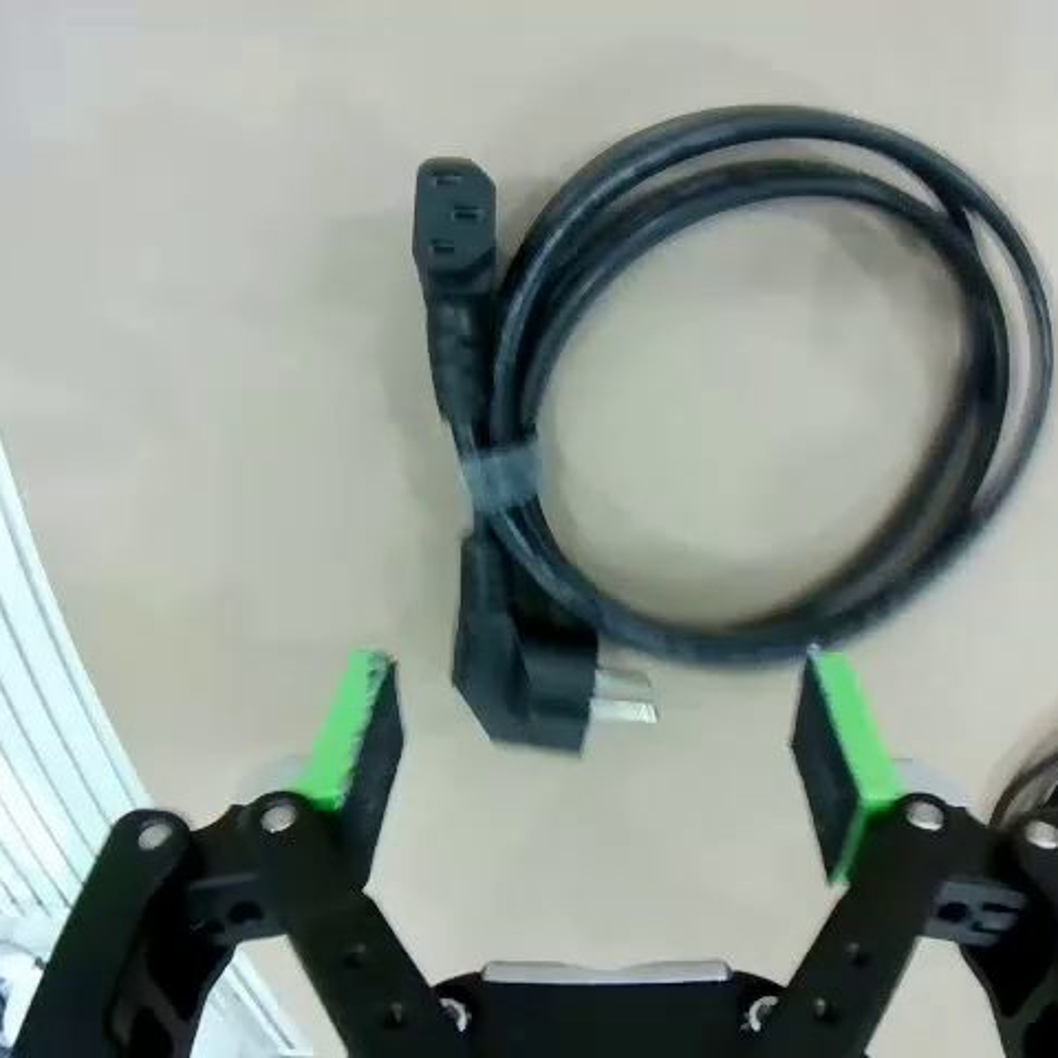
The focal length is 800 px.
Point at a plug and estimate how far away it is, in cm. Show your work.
Location: (532, 682)
Edges: (478, 717), (565, 625)
Apparent size = √((565 - 478)² + (717 - 625)²) = 127 px
Actual size ≈ 3.3 cm
Depth = focal length · actual size / apparent size = 800 · 3.3 / 127 = 20.8 cm
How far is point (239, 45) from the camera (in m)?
0.156
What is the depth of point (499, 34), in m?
0.160
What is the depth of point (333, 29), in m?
0.157
